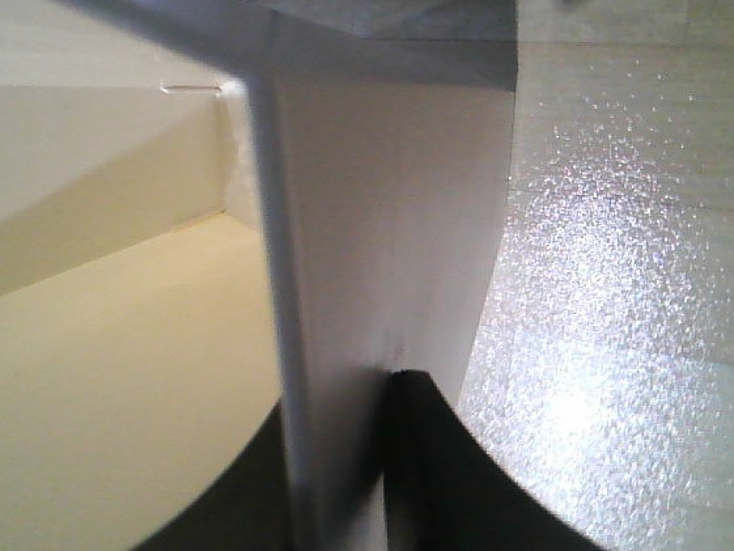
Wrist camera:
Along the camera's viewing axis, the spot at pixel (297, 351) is 77 millimeters out.
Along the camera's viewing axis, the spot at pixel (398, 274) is 127 millimeters out.
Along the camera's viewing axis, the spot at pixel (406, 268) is 134 millimeters out.
